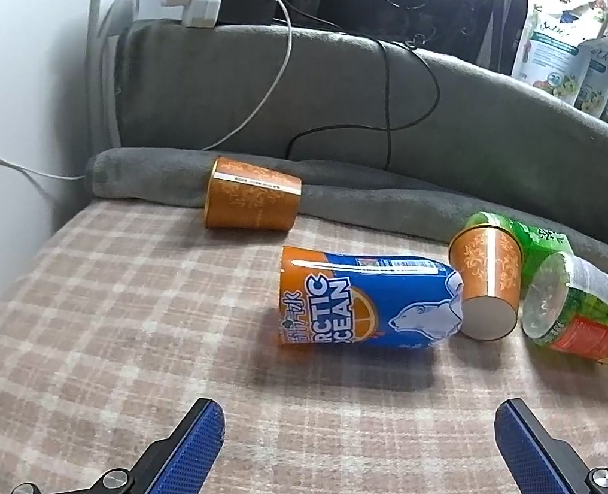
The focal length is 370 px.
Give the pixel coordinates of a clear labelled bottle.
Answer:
(582, 316)

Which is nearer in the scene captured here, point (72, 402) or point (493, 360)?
point (72, 402)

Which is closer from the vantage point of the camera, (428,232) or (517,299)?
(517,299)

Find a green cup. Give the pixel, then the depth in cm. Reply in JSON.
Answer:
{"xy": [537, 241], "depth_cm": 31.6}

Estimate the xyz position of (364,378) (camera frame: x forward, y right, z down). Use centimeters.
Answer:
(23.0, 3.9, 8.6)

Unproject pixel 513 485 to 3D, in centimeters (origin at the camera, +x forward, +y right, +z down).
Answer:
(16.0, 12.3, 14.2)

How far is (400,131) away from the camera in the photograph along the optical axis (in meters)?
0.379

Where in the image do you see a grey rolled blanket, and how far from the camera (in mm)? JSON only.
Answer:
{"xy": [367, 190], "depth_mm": 385}

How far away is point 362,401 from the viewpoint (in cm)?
21.5

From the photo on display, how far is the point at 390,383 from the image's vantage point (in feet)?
0.751

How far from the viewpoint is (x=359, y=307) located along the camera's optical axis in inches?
8.61

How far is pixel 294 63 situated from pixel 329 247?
0.199 meters

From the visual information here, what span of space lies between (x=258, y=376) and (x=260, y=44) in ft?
1.064

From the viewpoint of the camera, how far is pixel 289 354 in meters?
0.241

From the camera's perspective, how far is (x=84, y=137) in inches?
16.37

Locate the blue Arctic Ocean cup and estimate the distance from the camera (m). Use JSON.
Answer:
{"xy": [367, 307], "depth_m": 0.219}

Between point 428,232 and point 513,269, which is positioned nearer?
point 513,269

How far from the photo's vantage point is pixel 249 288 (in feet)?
0.953

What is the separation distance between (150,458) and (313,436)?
133 mm

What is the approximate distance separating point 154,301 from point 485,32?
1.572ft

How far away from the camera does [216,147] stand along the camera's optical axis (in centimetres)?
41.8
